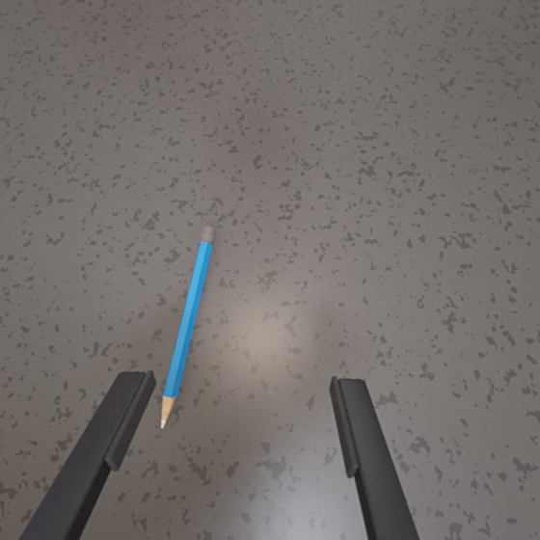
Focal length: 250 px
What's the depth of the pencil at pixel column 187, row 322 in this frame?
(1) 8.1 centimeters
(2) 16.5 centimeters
2
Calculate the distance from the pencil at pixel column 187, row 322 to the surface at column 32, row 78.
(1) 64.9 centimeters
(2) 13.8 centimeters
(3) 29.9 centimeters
3
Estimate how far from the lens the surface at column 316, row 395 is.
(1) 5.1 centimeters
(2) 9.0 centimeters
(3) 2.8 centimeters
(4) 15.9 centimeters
4
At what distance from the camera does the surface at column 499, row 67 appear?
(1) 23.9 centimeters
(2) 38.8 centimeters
1
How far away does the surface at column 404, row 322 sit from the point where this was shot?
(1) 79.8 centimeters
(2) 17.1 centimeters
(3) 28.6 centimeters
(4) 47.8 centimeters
2
